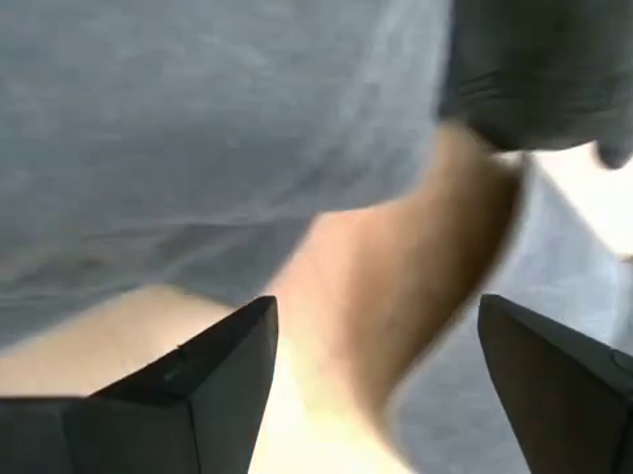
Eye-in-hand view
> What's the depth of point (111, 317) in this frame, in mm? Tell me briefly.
Approximately 109 mm.
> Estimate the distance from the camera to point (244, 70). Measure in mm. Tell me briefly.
119 mm or so.
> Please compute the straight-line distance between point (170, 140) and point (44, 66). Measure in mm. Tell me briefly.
Looks like 31 mm.
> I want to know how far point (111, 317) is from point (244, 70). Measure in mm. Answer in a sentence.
It's about 75 mm.
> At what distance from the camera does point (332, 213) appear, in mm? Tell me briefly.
143 mm, roughly.
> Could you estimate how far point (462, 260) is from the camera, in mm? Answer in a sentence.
I'd estimate 171 mm.
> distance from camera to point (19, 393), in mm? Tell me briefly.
Around 100 mm.
